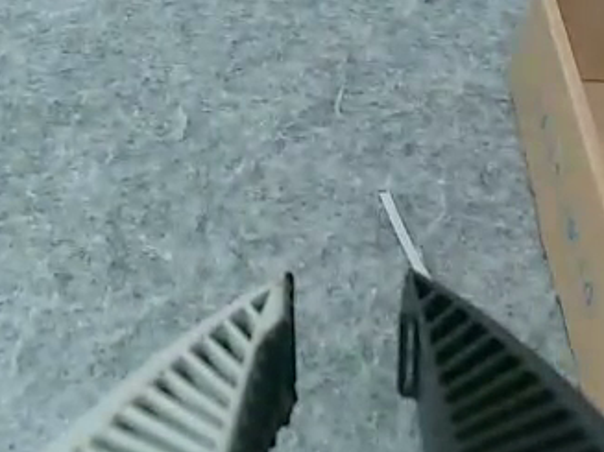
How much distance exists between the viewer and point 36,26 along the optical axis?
1.134 ft

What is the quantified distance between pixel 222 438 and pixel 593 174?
179mm

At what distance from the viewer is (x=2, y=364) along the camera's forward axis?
260 mm

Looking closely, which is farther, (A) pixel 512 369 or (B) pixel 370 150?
(B) pixel 370 150

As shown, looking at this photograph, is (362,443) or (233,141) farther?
(233,141)

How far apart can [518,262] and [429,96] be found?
3.26 inches

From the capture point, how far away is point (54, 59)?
1.100ft

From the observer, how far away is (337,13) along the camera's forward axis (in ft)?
1.17

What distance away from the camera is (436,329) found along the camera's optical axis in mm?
119

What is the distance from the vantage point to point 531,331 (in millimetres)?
269

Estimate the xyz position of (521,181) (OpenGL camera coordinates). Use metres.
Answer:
(0.082, 0.016, -0.306)

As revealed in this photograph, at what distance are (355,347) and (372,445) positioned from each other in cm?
3.2

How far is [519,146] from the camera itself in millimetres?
316

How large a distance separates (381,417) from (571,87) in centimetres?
12.1

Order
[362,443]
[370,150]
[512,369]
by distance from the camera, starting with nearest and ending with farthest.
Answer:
1. [512,369]
2. [362,443]
3. [370,150]

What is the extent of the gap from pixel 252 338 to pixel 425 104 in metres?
0.23

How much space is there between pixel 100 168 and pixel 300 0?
120 millimetres

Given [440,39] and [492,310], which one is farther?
[440,39]

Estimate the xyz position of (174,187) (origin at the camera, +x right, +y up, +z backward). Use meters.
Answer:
(-0.045, 0.014, -0.300)

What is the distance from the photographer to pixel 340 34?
13.79 inches

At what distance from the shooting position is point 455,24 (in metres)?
0.36

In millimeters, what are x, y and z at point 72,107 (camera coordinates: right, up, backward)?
(-85, 44, -321)

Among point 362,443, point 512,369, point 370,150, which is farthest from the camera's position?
point 370,150
